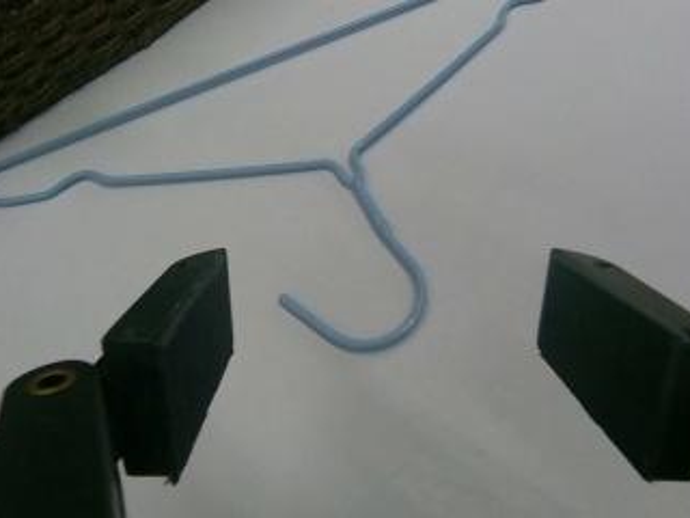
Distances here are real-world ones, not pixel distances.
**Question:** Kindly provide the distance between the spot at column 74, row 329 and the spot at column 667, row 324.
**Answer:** ~23 cm.

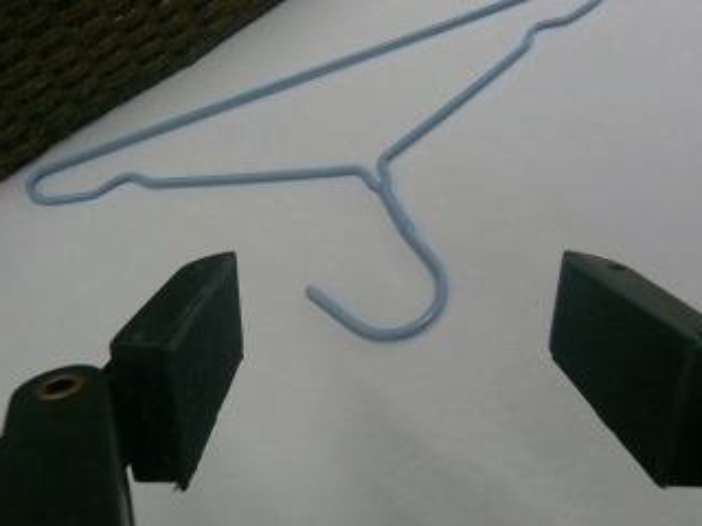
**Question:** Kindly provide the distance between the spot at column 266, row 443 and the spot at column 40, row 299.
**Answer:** ~15 cm.

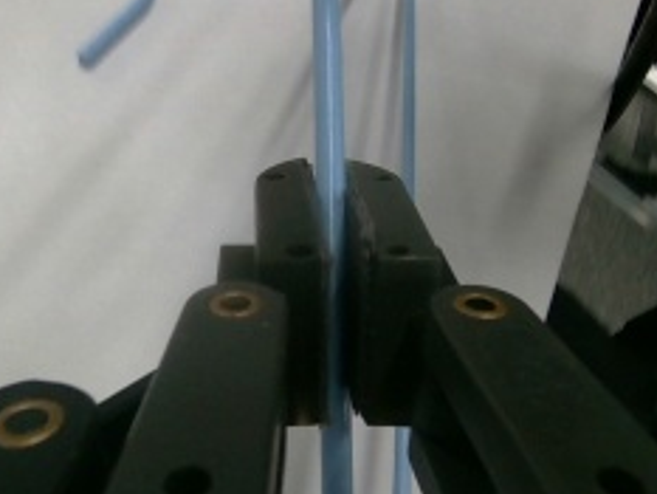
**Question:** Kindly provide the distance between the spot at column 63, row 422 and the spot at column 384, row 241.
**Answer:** ~5 cm.

